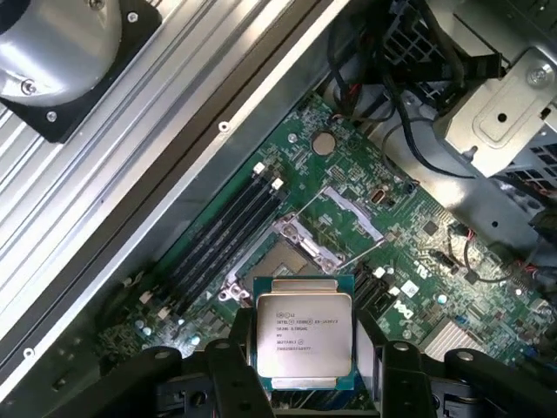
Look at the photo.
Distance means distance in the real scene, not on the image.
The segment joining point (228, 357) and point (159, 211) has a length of 82 mm.
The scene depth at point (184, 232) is 310 mm.
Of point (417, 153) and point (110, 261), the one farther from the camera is point (417, 153).
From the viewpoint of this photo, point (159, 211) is 155 mm away.
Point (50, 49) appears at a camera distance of 259 mm.
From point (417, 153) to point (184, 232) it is 207 mm.
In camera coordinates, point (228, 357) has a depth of 96 mm.
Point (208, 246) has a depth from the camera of 302 mm.
